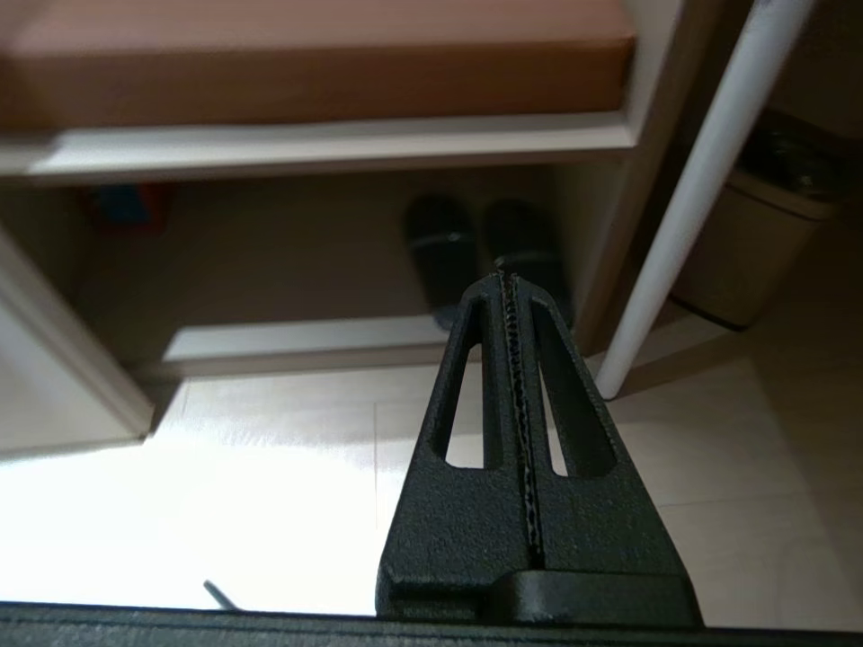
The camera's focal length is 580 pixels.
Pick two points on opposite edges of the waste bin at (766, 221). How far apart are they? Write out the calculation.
Actual size: about 30.8 cm
Edge pixels: (713, 319), (808, 145)
Size in pixels = sqrt((808 - 713)^2 + (319 - 145)^2) = 198 px
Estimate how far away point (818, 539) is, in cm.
79.8
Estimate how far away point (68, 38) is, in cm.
53.2
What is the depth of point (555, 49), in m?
0.562
